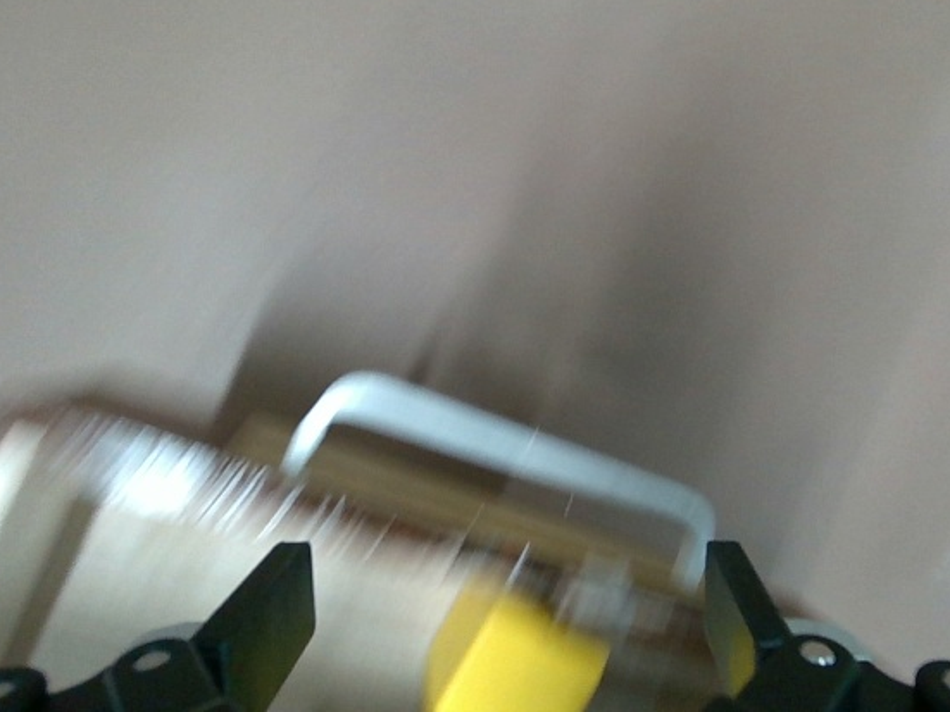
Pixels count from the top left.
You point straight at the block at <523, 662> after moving 0 millimetres to the right and 71 millimetres down.
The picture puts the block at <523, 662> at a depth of 237 millimetres.
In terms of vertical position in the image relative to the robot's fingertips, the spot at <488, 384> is further up.
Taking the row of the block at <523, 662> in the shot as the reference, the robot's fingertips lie above it.
